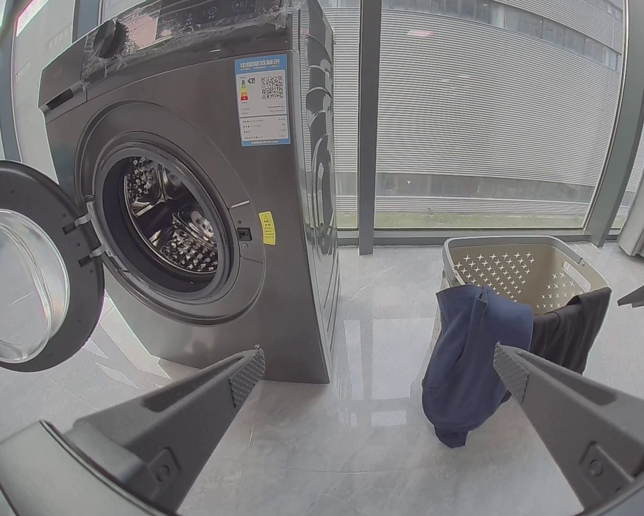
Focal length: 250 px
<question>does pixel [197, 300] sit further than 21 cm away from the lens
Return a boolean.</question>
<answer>True</answer>
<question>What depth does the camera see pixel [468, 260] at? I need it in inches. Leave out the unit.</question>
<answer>22.2</answer>
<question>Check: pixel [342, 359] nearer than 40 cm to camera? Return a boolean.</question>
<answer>False</answer>
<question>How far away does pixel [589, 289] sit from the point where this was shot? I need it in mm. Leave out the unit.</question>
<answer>374</answer>
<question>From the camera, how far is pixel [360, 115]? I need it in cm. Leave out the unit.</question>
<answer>80.4</answer>
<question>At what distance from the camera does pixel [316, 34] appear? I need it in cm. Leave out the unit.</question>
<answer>30.0</answer>
